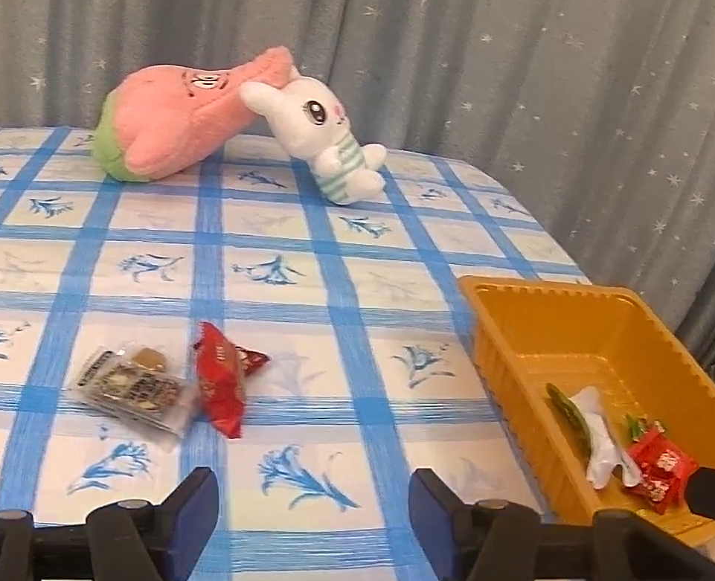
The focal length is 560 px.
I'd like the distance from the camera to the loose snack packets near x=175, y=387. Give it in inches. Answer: 13.6 inches.
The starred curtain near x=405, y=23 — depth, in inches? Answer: 30.3 inches.
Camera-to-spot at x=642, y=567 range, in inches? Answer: 3.0 inches.
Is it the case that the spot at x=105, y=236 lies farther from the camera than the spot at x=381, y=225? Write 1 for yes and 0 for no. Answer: 0
